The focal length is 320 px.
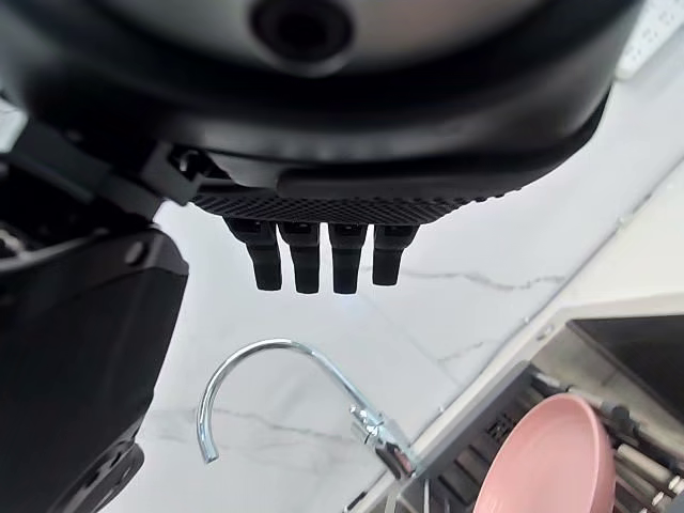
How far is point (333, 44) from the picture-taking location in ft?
0.135

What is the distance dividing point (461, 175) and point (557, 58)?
0.067 ft

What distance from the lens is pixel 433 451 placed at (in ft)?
1.537

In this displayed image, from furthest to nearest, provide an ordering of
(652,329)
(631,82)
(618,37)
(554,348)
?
(631,82) > (554,348) > (652,329) > (618,37)

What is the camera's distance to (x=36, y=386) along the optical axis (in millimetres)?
51

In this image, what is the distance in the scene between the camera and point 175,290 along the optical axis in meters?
0.074

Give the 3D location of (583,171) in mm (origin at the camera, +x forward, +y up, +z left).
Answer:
(558, 167, -419)

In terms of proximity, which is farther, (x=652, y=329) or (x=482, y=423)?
(x=482, y=423)

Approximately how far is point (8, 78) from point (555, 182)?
0.685m

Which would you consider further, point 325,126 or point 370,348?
point 370,348

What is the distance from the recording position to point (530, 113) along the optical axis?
0.161 feet

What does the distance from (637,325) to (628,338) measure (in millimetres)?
23

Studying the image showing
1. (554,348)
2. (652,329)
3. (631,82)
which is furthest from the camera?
(631,82)

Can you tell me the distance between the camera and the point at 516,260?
57.7cm

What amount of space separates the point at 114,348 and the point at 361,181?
0.057 m

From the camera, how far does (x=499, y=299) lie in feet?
1.906

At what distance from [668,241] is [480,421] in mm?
304

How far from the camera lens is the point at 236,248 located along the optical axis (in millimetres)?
636

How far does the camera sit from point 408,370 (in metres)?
0.608

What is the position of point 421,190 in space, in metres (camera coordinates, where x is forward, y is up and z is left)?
(0.062, 0.015, -0.016)

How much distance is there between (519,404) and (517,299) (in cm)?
21.5

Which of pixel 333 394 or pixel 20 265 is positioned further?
pixel 333 394

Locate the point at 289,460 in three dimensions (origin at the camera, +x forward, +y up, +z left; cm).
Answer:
(63.7, -37.7, 10.0)
